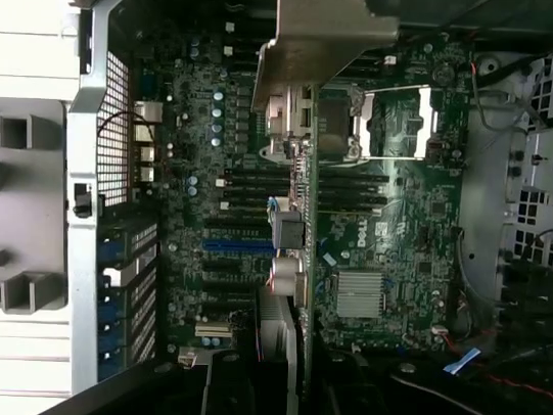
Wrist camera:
From this photo, how wide is the finned silver heatsink at (x=359, y=287)?
4.3 centimeters
